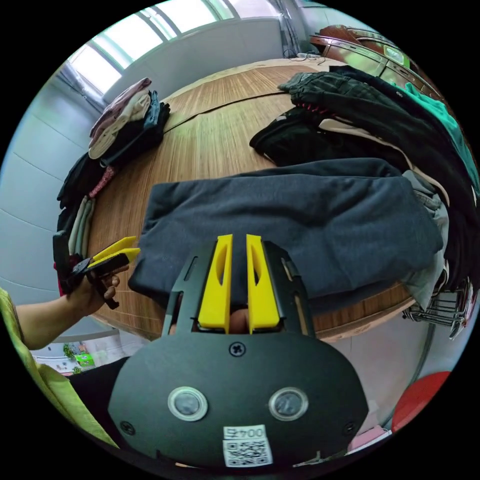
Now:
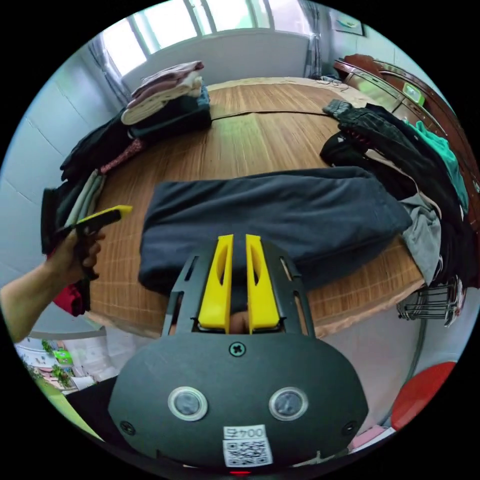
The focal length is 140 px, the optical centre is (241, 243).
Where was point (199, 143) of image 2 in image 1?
[149, 162]
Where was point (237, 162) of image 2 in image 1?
[169, 178]
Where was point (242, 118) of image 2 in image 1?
[187, 124]
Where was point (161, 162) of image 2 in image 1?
[125, 186]
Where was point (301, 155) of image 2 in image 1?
[229, 152]
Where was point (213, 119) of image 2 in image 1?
[165, 132]
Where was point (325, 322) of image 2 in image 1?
hidden
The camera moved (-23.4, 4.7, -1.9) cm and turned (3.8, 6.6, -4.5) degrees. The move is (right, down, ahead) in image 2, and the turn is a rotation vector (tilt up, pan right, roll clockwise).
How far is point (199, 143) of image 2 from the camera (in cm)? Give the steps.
Match in image 1: (149, 162)
Lens distortion: too large to triangulate
Depth ≈ 43.0 cm
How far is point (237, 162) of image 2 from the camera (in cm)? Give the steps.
Match in image 1: (169, 178)
Lens distortion: too large to triangulate
Depth ≈ 37.3 cm
